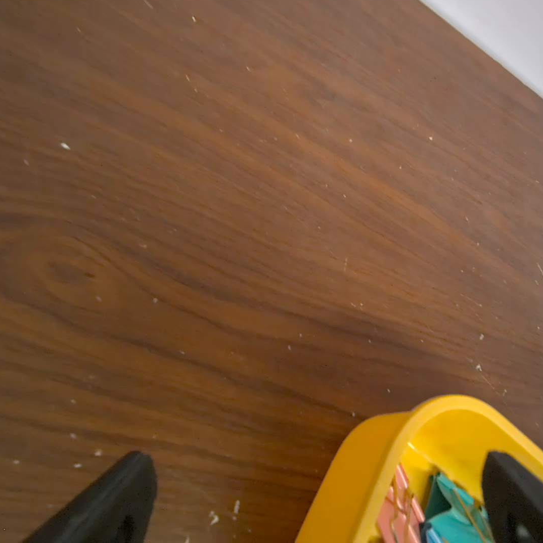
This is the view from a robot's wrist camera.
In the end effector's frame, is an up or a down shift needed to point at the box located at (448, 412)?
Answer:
Down
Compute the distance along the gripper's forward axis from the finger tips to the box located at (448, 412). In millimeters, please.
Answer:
59 mm
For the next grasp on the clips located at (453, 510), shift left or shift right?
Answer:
Right
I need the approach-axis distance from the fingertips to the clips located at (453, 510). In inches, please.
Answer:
2.3 in
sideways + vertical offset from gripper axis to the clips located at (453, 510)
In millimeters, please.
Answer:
Right by 84 mm, down by 127 mm
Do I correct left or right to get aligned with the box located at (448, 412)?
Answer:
Right
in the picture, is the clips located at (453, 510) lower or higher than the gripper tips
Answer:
Lower
